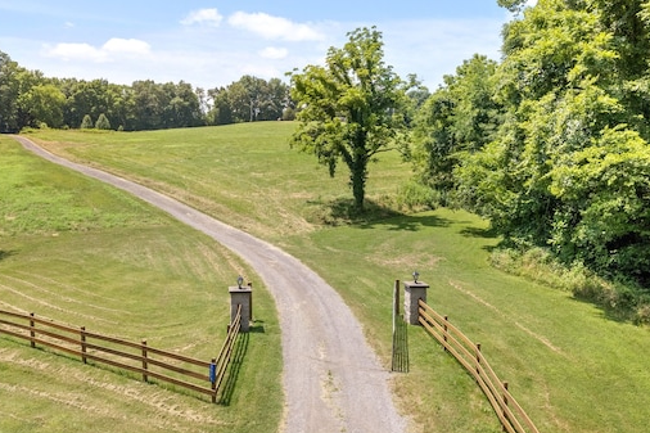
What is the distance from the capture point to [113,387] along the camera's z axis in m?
13.3

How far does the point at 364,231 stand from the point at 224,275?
15416 millimetres

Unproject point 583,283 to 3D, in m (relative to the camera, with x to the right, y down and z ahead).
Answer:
(12.73, 3.28, 23.08)

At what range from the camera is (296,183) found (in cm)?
5383

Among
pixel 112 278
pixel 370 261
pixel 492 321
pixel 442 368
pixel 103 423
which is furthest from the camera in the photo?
pixel 370 261

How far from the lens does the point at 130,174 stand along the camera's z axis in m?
52.8

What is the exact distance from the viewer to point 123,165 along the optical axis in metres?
56.6

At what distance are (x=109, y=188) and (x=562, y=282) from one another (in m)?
41.0

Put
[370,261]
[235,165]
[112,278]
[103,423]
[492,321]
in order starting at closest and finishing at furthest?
[103,423]
[492,321]
[112,278]
[370,261]
[235,165]

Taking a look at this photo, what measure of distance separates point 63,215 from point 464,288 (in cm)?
3244

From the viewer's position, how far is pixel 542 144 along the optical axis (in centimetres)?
2511

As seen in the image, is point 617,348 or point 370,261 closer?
point 617,348

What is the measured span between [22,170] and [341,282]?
4312cm

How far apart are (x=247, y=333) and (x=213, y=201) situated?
2850cm

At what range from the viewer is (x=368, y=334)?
17.8 meters

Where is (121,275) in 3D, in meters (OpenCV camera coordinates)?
(-11.01, 3.19, 24.47)

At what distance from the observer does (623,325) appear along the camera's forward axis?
759 inches

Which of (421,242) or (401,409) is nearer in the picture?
(401,409)

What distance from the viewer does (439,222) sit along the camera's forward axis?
136 ft

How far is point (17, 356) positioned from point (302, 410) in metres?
9.87

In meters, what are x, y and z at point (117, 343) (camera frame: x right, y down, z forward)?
(-6.80, 4.16, 14.85)

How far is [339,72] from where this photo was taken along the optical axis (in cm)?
4243

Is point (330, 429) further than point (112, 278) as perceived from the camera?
No
